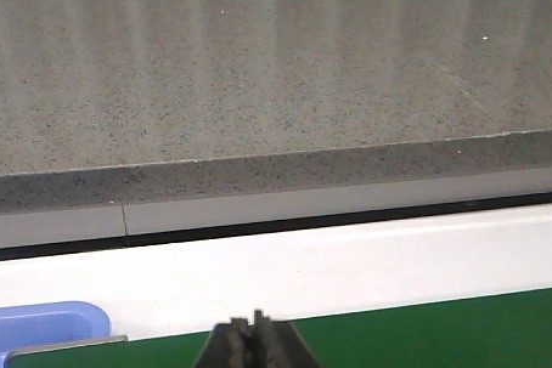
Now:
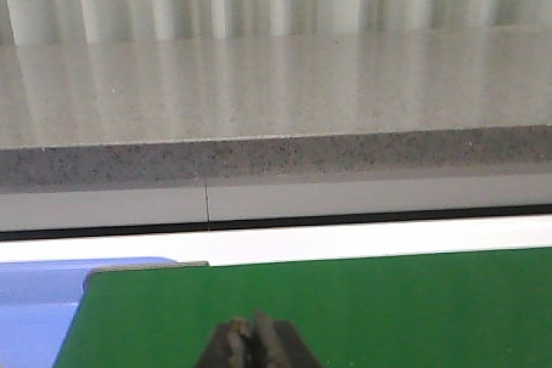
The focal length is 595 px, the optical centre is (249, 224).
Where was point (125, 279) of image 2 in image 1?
[45, 366]
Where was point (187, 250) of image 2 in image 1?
[105, 277]
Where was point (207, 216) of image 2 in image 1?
[125, 231]
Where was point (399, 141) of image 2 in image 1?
[309, 161]
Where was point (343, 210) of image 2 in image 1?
[258, 219]
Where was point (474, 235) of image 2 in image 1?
[378, 245]
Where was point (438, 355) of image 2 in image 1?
out of view
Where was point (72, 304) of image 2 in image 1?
out of view
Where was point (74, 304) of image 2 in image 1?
out of view
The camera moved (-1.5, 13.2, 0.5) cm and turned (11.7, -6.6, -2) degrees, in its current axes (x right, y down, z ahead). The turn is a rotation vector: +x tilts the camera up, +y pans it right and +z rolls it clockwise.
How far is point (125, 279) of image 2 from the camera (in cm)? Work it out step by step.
In image 1: (45, 366)
Lens distortion: small
Without the rotation = (45, 366) rotated by (-11.7, 6.6, 2) degrees = (101, 489)
Shift in y = 489 - 279 = 210 px
Pixels from centre = 489 - 224 = 265 px
Depth = (focal length * move down - pixels from centre * move ahead) / shift = (595 * 13.2 - 265 * 0.5) / 210 = (7854 - 132.5) / 210 = 7721.5 / 210 = 36.8 cm
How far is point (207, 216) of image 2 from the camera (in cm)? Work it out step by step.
In image 1: (125, 231)
Lens distortion: small
Without the rotation = (125, 231) rotated by (-11.7, 6.6, 2) degrees = (191, 350)
Shift in y = 350 - 216 = 134 px
Pixels from centre = 350 - 224 = 126 px
Depth = (focal length * move down - pixels from centre * move ahead) / shift = (595 * 13.2 - 126 * 0.5) / 134 = (7854 - 63) / 134 = 7791 / 134 = 58.1 cm
